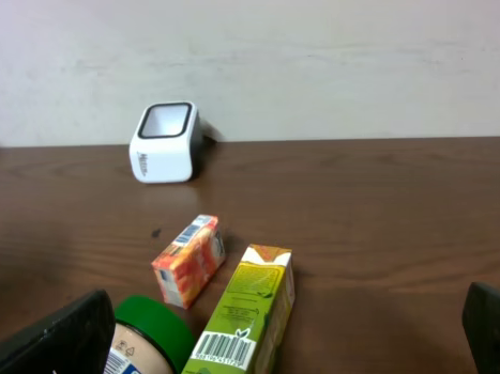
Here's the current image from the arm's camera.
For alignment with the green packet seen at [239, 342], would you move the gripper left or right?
left
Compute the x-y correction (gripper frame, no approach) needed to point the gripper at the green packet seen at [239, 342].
left 26 millimetres / down 98 millimetres
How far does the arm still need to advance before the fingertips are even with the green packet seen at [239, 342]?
79 millimetres
